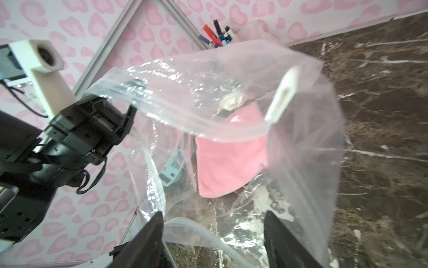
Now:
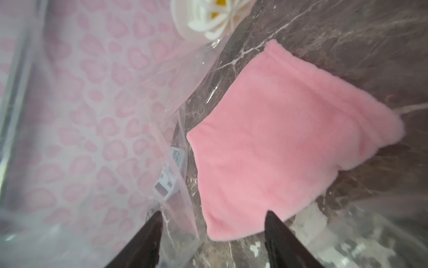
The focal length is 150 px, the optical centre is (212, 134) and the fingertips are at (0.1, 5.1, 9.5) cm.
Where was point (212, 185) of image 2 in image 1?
[206, 168]
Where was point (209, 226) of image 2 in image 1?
[201, 188]
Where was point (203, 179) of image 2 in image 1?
[202, 165]
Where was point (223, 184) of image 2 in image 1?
[212, 168]
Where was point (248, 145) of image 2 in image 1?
[230, 150]
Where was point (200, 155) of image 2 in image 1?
[202, 152]
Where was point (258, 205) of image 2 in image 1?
[228, 179]
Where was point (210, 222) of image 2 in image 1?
[201, 187]
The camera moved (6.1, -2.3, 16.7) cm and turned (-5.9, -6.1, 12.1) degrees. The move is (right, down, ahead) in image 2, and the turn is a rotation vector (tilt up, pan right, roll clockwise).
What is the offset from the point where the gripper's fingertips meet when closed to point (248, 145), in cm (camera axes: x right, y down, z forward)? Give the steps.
In image 1: (230, 150)
Lens distortion: small, but non-square pixels can throw off triangulation
Depth by eye ≈ 21.9 cm
Right of the camera = (x - centre x) · depth / focal length = (248 - 212) · 21.9 / 150 = 5.3 cm
Down from the camera = (y - centre y) · depth / focal length = (145 - 134) · 21.9 / 150 = 1.6 cm
Offset = (right, down, depth) - fingertips = (5.3, 1.6, 21.9) - (0.1, 5.1, 9.5) = (5.2, -3.5, 12.4) cm
Between the fingers? no
